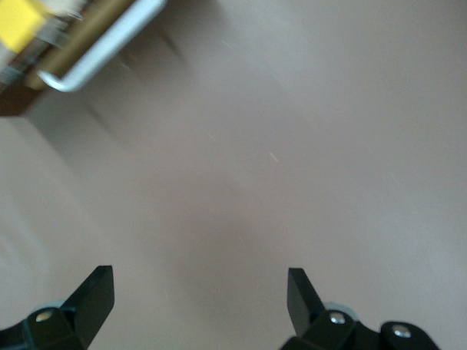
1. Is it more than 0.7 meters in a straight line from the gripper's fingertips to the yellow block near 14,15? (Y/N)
N
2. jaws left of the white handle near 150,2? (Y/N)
N
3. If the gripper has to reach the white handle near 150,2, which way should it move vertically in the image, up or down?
Up
